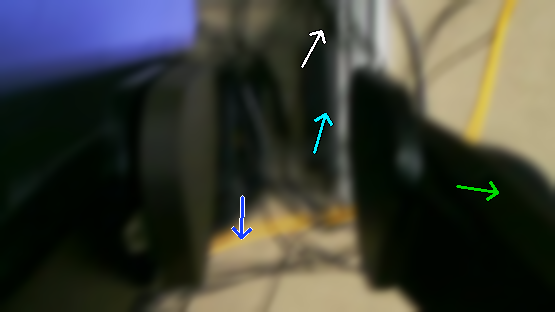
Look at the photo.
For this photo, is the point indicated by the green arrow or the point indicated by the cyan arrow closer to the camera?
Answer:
The point indicated by the green arrow
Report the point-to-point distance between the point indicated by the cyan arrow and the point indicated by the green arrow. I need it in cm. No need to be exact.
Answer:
Approx. 74 cm
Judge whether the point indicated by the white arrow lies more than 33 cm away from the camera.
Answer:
Yes
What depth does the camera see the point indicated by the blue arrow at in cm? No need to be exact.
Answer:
Approx. 98 cm
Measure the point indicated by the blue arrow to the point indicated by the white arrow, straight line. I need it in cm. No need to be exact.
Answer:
Approx. 41 cm
